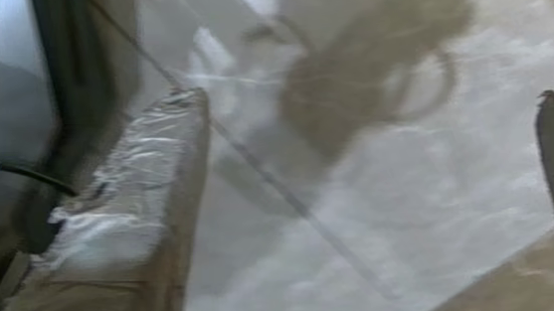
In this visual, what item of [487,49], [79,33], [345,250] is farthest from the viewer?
[345,250]

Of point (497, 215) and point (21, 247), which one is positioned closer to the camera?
point (21, 247)

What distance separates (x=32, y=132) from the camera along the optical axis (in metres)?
0.46

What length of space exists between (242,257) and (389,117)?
0.25m

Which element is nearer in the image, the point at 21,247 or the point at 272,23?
the point at 21,247

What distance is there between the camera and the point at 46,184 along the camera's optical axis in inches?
18.67

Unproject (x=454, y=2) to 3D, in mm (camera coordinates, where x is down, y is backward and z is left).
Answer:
(-148, -602, -170)

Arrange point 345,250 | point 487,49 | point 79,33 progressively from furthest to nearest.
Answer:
point 345,250, point 487,49, point 79,33

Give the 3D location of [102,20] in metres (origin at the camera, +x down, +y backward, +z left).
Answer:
(-0.140, -0.669, 0.180)

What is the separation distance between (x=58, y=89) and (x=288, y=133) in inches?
11.51

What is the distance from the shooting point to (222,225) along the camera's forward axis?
29.50 inches

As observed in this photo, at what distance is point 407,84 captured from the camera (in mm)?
641

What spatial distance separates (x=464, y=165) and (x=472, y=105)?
66 millimetres

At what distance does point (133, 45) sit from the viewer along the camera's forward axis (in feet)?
2.21

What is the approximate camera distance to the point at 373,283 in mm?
751

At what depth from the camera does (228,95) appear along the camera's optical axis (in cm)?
67.8

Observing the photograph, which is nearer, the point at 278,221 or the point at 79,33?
the point at 79,33

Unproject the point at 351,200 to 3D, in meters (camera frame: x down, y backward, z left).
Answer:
(0.050, -0.709, -0.083)

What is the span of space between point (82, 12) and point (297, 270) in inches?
16.32

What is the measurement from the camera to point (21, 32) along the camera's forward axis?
0.42 metres

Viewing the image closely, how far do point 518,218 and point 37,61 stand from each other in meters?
0.50

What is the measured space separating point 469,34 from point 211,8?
258 mm

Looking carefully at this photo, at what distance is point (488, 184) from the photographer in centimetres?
66.6
